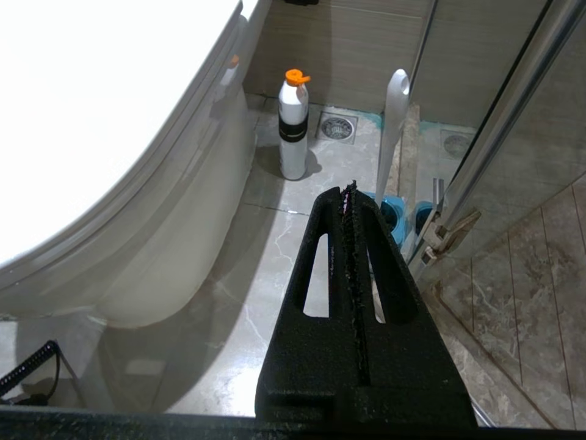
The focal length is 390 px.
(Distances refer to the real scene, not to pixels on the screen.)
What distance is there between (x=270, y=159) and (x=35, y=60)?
0.54 metres

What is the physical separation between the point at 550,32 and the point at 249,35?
1.356 feet

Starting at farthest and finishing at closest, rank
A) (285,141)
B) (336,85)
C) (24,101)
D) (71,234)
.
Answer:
1. (336,85)
2. (285,141)
3. (24,101)
4. (71,234)

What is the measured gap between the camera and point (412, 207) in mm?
603

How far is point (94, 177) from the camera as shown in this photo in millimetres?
356

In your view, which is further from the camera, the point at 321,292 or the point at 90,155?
the point at 321,292

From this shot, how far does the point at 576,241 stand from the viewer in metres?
0.78

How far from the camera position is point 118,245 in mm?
407

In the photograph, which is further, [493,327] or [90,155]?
[493,327]

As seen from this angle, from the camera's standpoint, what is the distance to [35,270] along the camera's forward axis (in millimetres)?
337

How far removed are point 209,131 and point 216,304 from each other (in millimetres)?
368

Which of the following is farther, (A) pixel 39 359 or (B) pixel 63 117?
(A) pixel 39 359

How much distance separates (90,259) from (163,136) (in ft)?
0.46

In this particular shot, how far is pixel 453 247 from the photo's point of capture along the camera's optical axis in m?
0.48

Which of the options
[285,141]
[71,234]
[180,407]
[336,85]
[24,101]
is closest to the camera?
[71,234]

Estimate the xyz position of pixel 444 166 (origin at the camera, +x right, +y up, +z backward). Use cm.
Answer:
(18.4, 6.5, -46.9)

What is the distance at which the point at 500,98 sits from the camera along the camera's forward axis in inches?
12.91

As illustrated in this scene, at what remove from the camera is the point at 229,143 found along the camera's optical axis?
0.79 metres

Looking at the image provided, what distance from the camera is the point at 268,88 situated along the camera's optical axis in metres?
1.02

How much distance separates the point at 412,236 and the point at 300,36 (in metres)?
0.56

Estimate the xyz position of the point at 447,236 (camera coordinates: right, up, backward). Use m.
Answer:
(0.180, -0.019, -0.453)

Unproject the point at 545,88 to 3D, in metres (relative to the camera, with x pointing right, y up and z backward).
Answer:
(0.189, 0.098, -0.285)

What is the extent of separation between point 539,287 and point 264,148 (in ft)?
2.15
